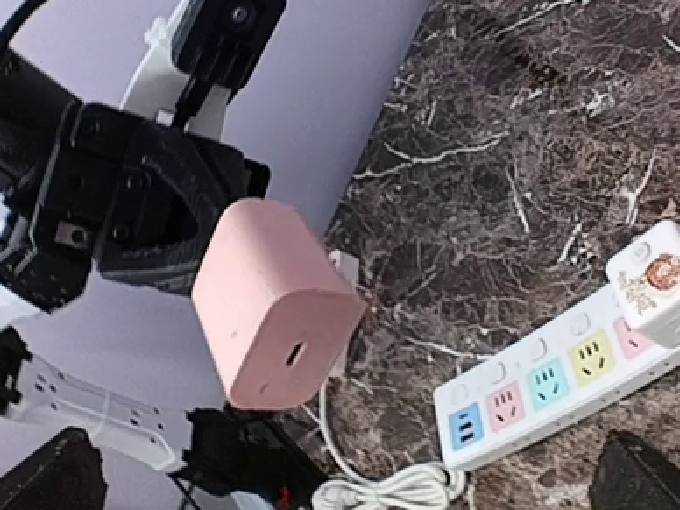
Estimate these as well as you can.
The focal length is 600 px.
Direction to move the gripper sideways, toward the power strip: right.
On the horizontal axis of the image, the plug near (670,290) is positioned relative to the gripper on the right.
